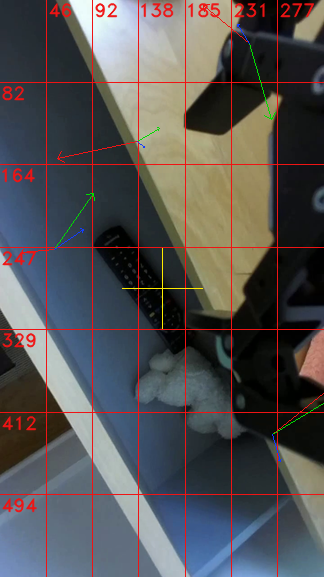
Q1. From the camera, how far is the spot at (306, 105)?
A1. 7.4 cm

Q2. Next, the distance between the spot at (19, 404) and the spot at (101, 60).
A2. 94.1 cm

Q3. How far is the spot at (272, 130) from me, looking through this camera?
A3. 9.7 cm

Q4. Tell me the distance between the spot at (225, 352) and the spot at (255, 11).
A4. 11.5 cm

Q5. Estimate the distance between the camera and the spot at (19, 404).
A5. 95.1 cm

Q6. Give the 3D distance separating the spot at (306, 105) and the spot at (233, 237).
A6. 22.3 cm

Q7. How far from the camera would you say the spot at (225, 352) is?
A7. 11.6 cm

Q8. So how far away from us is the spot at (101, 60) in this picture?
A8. 25.2 cm

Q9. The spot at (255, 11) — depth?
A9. 11.0 cm

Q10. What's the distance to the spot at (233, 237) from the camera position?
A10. 29.5 cm

